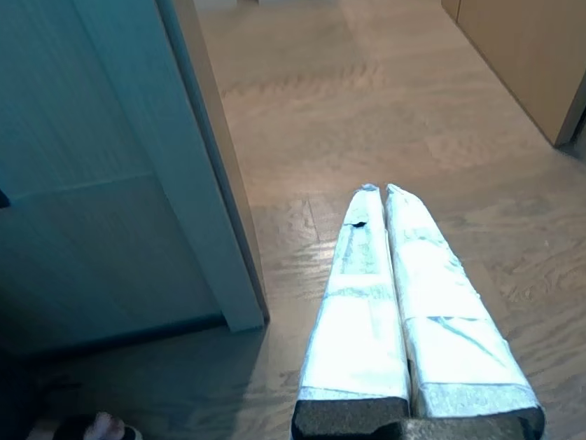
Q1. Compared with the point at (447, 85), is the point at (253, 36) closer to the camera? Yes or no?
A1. no

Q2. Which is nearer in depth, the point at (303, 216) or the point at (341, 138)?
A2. the point at (303, 216)

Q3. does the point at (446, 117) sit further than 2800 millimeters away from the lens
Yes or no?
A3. no

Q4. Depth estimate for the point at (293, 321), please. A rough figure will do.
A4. 859 millimeters

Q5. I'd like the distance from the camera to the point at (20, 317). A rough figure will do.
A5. 729 millimeters

